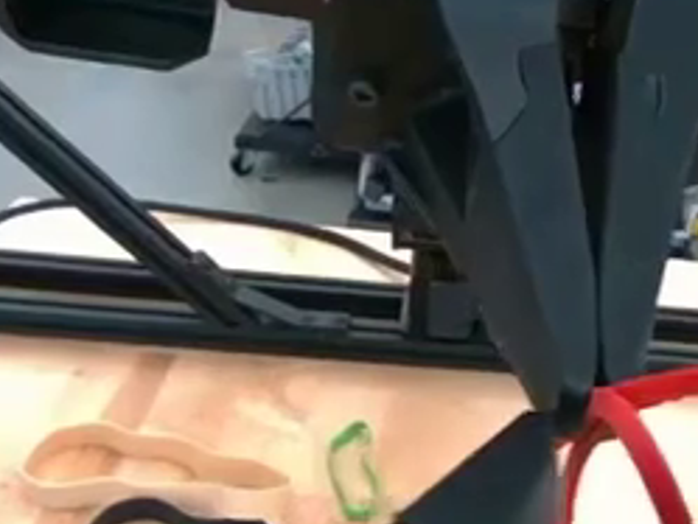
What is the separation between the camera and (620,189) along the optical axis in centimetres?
11.6

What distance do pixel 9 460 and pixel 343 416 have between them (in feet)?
0.595

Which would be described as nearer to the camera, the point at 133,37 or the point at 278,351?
the point at 133,37

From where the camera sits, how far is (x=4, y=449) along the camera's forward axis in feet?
1.799

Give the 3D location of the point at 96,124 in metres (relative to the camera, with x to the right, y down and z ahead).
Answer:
(-0.754, -0.424, 3.062)

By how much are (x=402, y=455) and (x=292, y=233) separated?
27.0cm

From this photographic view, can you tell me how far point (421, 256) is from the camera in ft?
1.962

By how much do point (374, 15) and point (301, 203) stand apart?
2.471 meters

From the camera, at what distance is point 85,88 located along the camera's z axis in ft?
10.898

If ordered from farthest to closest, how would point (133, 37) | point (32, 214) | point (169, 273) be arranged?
point (32, 214)
point (169, 273)
point (133, 37)

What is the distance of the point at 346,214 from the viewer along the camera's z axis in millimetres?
2551

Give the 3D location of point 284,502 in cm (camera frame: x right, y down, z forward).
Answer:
(-3.3, 13.1, 50.7)

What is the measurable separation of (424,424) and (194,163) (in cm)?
233.7

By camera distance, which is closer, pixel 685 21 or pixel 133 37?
pixel 685 21

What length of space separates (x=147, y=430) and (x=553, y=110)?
0.477m

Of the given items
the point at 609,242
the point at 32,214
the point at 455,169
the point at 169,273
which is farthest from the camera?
the point at 32,214

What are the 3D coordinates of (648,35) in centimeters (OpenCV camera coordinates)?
(4.3, -3.3, 12.4)

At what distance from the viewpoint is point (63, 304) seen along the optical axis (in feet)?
2.118

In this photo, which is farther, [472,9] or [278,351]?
[278,351]

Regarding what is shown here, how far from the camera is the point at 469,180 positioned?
13.5 cm

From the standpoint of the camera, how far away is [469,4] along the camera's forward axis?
124 mm

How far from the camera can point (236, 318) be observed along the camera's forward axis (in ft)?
2.035

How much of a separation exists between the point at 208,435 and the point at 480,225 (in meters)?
0.457
